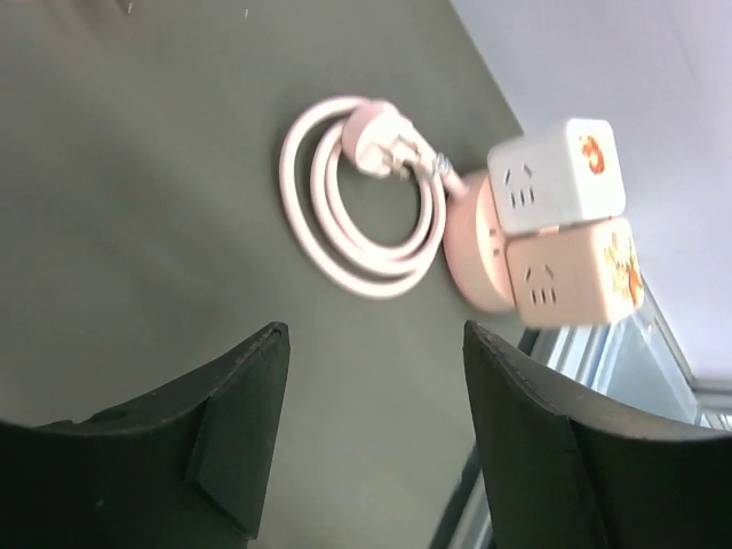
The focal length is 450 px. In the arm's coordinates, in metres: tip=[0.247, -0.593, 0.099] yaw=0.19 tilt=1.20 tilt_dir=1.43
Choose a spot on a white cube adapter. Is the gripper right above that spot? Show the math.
White cube adapter: pixel (561, 177)
Where the gripper would land: (269, 343)
Offset right in the picture ≈ 0.132 m
Offset up in the picture ≈ 0.093 m
Picture right, in the arm's axes = (cos(yaw), sin(yaw)) = (cos(0.19), sin(0.19)) = (0.982, 0.189)
Picture up, in the arm's axes = (-sin(yaw), cos(yaw)) = (-0.189, 0.982)
Move = offset right × picture right + offset up × picture up = 0.132 × (0.982, 0.189) + 0.093 × (-0.189, 0.982) = (0.112, 0.116) m
New position = tip + move = (0.247, -0.593) + (0.112, 0.116) = (0.359, -0.477) m
Length of the move = √(0.112² + 0.116²) = 0.161 m
Lined up (within 0.02 m)? 0.161 ≥ 0.02, so no
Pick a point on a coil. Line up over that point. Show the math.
Coil: pixel (382, 288)
Where the gripper would land: (269, 343)
Offset right in the picture ≈ 0.064 m
Offset up in the picture ≈ 0.033 m
Picture right, in the arm's axes = (cos(yaw), sin(yaw)) = (cos(0.19), sin(0.19)) = (0.982, 0.189)
Picture up, in the arm's axes = (-sin(yaw), cos(yaw)) = (-0.189, 0.982)
Move = offset right × picture right + offset up × picture up = 0.064 × (0.982, 0.189) + 0.033 × (-0.189, 0.982) = (0.057, 0.045) m
New position = tip + move = (0.247, -0.593) + (0.057, 0.045) = (0.304, -0.548) m
Length of the move = √(0.057² + 0.045²) = 0.073 m
Lined up already (within 0.02 m)? 0.073 ≥ 0.02, so no
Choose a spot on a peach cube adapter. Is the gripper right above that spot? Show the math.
Peach cube adapter: pixel (578, 270)
Where the gripper would land: (269, 343)
Offset right in the picture ≈ 0.147 m
Offset up in the picture ≈ 0.043 m
Picture right, in the arm's axes = (cos(yaw), sin(yaw)) = (cos(0.19), sin(0.19)) = (0.982, 0.189)
Picture up, in the arm's axes = (-sin(yaw), cos(yaw)) = (-0.189, 0.982)
Move = offset right × picture right + offset up × picture up = 0.147 × (0.982, 0.189) + 0.043 × (-0.189, 0.982) = (0.136, 0.070) m
New position = tip + move = (0.247, -0.593) + (0.136, 0.070) = (0.383, -0.523) m
Length of the move = √(0.136² + 0.070²) = 0.153 m
Lined up (within 0.02 m)? 0.153 ≥ 0.02, so no
